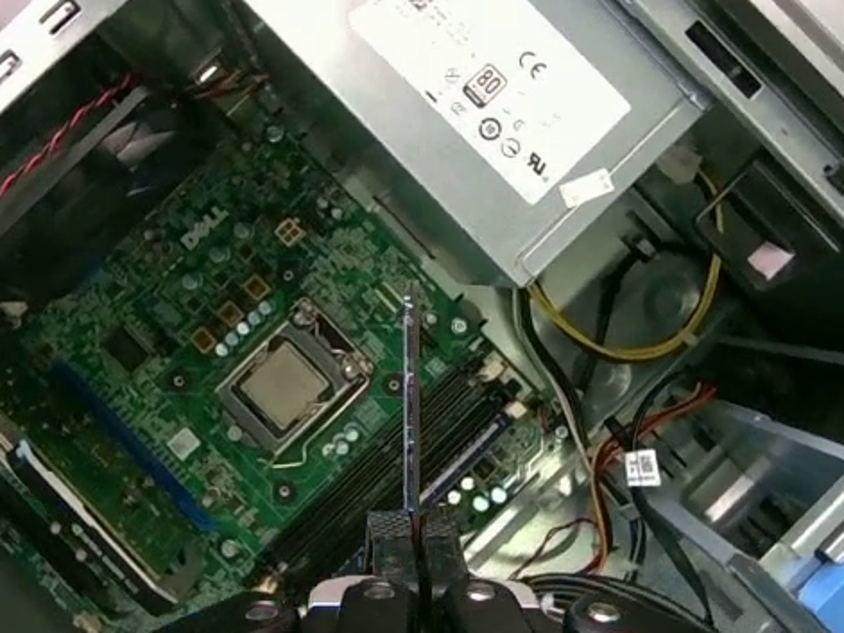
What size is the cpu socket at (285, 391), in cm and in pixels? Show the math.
Physical span ≈ 6.6 cm
Edges: (245, 432), (343, 334)
Apparent span = √((343 - 245)² + (432 - 334)²) = 139 px
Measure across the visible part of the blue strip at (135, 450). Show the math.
Physical span ≈ 11.2 cm
Edges: (53, 364), (212, 529)
Apparent span = √((212 - 53)² + (529 - 364)²) = 229 px
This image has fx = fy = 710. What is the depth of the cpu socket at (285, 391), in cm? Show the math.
Distance from the camera = focal length · physical span / apparent span = 710 · 6.6 / 139 = 33.7 cm
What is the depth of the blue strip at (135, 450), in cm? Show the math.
Distance from the camera = focal length · physical span / apparent span = 710 · 11.2 / 229 = 34.7 cm
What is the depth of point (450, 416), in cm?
34.4
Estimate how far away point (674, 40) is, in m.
0.203
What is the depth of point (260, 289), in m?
0.344
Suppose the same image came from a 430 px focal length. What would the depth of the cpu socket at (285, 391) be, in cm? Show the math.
Distance from the camera = focal length · physical span / apparent span = 430 · 6.6 / 139 = 20.4 cm
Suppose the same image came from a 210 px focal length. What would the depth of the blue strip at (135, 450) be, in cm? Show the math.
Distance from the camera = focal length · physical span / apparent span = 210 · 11.2 / 229 = 10.3 cm
